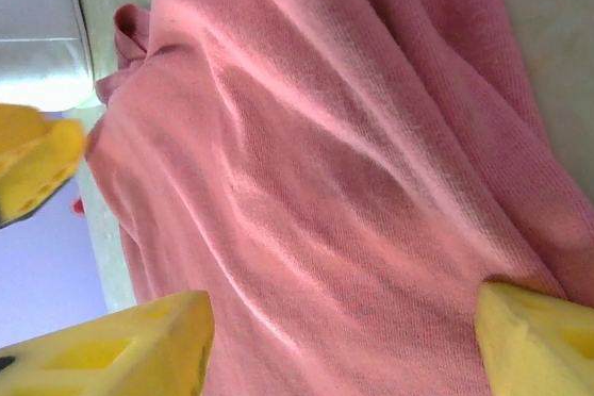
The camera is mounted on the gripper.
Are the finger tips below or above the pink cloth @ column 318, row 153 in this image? Below.
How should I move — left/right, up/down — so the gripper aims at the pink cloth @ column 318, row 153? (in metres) 0.007 m to the left / 0.024 m up.
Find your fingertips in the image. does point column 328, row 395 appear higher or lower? Lower.
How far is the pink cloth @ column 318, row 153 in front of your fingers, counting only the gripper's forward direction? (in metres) 0.029 m.
